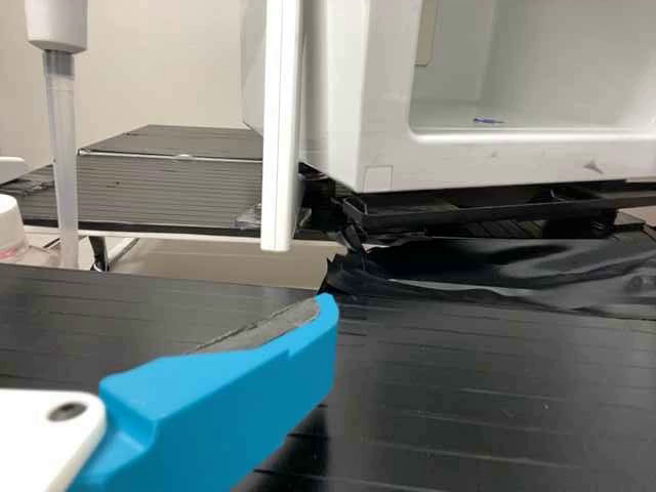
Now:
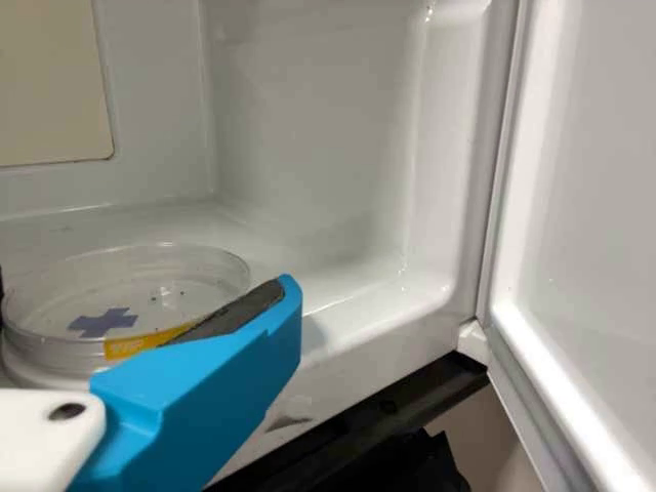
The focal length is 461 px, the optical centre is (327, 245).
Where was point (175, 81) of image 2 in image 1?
[463, 61]
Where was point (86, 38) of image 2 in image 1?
[426, 27]
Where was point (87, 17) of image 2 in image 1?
[430, 15]
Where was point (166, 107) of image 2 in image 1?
[453, 76]
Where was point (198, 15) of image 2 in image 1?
[488, 21]
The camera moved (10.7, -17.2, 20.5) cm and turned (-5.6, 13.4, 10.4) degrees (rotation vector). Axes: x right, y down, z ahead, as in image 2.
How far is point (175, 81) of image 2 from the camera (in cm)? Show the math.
Same point in image 1: (463, 61)
Lens distortion: small
Corrected for the turn = (463, 61) rotated by (5.6, -13.4, -10.4) degrees = (316, 1)
Shift in x = 316 - 175 = 141 px
Pixels from centre = 316 - 327 = -11 px
Depth = (focal length × move right - pixels from centre × move ahead) / shift = (461 × 10.7 - (-11) × 20.5) / 141 = (4932.7 - (-225.5)) / 141 = 5158.2 / 141 = 36.6 cm
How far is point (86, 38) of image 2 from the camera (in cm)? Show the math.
Same point in image 1: (426, 27)
Lens distortion: small
Corrected for the turn = (426, 27) rotated by (5.6, -13.4, -10.4) degrees = (273, -33)
Shift in x = 273 - 86 = 187 px
Pixels from centre = 273 - 327 = -54 px
Depth = (focal length × move right - pixels from centre × move ahead) / shift = (461 × 10.7 - (-54) × 20.5) / 187 = (4932.7 - (-1107)) / 187 = 6039.7 / 187 = 32.3 cm
